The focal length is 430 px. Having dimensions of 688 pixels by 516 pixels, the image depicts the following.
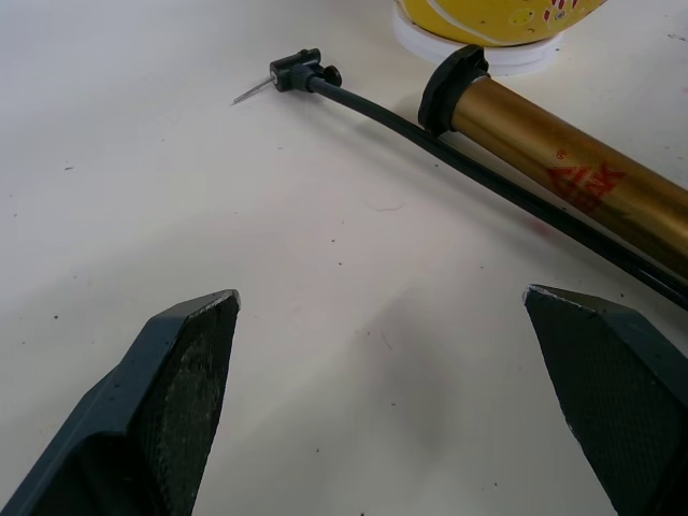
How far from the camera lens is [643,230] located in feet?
0.511

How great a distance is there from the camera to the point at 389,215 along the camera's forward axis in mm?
178

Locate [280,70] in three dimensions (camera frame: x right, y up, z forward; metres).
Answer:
(-0.033, 0.095, 0.218)

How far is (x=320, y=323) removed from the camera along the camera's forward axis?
145 mm

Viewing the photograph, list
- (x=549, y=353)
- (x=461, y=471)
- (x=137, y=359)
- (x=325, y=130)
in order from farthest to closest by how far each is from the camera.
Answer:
(x=325, y=130) → (x=461, y=471) → (x=549, y=353) → (x=137, y=359)

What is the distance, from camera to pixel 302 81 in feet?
0.712

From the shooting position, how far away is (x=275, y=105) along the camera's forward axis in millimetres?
222

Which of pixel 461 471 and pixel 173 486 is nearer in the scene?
pixel 173 486

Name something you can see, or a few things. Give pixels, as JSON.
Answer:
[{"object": "needle", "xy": [251, 92]}]

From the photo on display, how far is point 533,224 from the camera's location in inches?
7.14

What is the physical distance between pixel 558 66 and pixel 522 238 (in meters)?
0.166

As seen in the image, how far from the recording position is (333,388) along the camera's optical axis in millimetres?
131

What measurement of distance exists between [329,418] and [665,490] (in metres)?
0.082

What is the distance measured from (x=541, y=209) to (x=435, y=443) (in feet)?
0.325

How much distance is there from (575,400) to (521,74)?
9.58 inches

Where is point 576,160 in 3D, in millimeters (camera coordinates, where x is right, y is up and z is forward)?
(93, 37, 167)

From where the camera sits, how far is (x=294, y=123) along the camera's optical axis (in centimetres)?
21.3

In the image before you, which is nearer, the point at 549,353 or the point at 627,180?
the point at 549,353
